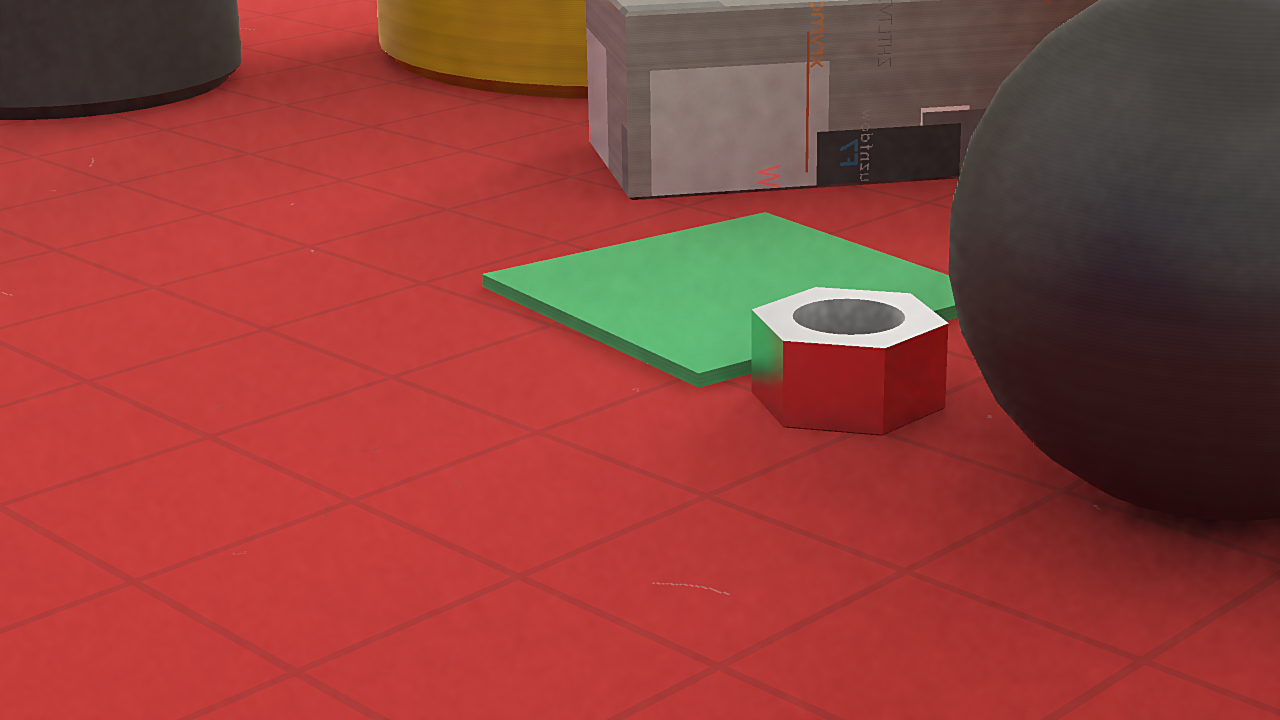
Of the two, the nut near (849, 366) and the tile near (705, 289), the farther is the tile.
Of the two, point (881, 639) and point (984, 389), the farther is point (984, 389).
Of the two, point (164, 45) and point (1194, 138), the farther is point (164, 45).
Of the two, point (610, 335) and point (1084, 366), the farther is point (610, 335).
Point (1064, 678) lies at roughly nine inches from the camera.
